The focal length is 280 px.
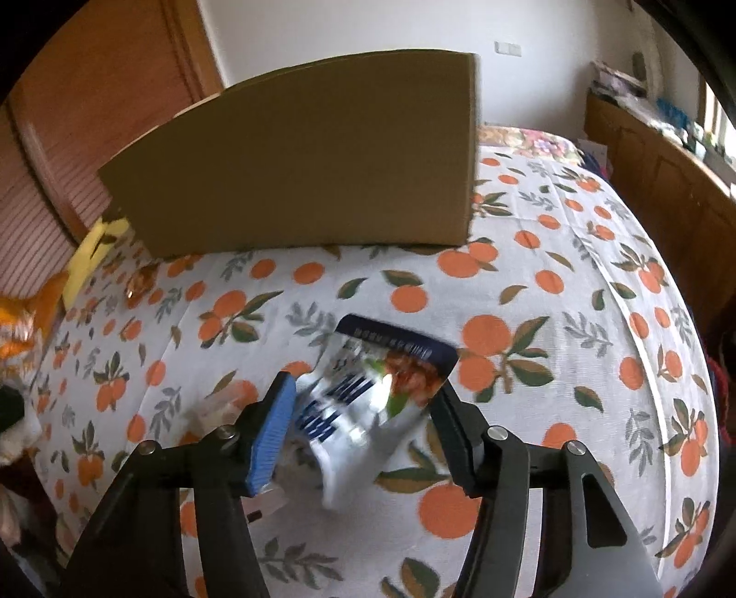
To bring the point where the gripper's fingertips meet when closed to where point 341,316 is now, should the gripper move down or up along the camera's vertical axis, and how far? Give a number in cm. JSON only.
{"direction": "up", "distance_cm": 3.0}

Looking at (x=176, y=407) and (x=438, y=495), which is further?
(x=176, y=407)

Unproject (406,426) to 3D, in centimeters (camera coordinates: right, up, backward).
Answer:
(2.0, -5.3, -11.5)

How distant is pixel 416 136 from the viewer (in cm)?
12.3

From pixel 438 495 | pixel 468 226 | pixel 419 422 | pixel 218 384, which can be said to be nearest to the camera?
pixel 438 495

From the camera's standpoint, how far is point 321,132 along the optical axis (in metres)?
0.127

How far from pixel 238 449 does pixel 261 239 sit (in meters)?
0.166

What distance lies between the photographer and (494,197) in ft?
0.695

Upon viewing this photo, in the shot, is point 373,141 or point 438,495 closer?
point 438,495

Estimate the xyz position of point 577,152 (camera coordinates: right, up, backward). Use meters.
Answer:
(0.866, 0.610, -0.759)

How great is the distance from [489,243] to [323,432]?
158 millimetres

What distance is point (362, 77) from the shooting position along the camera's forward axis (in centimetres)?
10.0

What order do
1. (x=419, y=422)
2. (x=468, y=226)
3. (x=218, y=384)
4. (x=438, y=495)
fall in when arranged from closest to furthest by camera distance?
(x=438, y=495) → (x=419, y=422) → (x=218, y=384) → (x=468, y=226)

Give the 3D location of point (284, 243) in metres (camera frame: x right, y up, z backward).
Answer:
(-0.057, 0.046, -0.202)

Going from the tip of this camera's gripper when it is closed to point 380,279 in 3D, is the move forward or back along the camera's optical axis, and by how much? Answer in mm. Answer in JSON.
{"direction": "forward", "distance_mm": 43}

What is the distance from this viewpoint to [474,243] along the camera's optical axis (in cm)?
18.0

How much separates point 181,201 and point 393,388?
0.652 ft

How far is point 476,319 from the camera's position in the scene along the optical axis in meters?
0.143

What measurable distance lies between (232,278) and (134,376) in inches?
4.32

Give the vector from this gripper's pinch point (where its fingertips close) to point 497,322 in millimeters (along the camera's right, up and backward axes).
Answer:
(72, 27, -11)

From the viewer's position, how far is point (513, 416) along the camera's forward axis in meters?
0.108

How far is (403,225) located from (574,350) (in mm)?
127

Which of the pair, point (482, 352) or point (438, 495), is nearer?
point (438, 495)

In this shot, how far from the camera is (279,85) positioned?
0.345 feet

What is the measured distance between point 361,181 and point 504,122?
1.987 meters

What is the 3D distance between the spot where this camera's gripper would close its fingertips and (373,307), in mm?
47

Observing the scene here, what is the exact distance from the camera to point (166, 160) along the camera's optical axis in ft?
0.470
